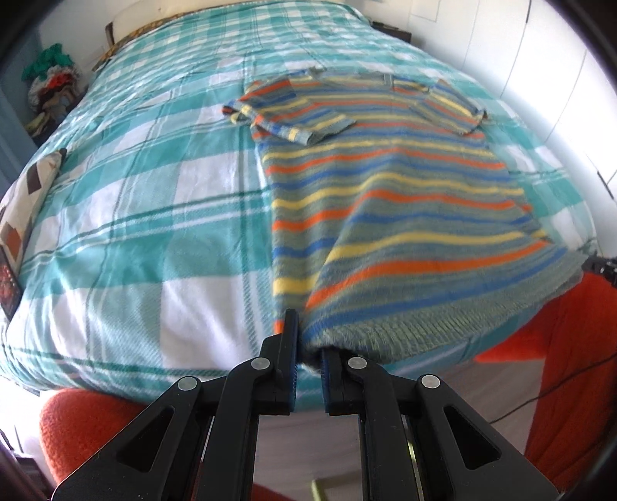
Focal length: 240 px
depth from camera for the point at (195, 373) approx. 150 millimeters
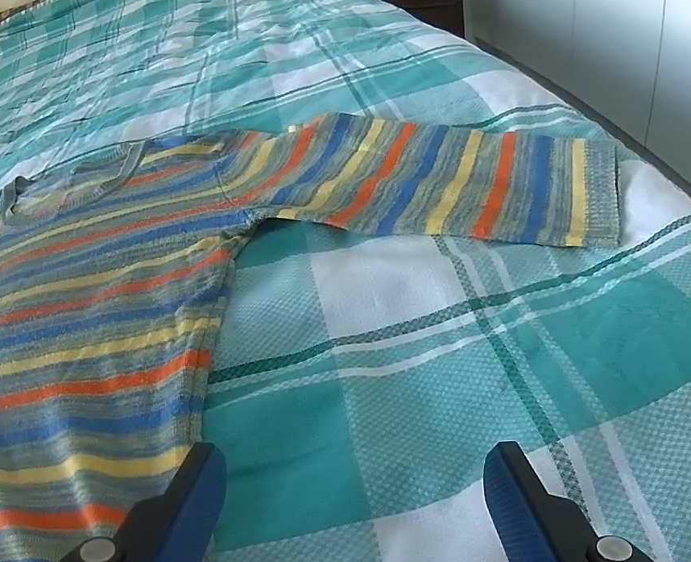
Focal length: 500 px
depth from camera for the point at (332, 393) approx. 219 millimeters
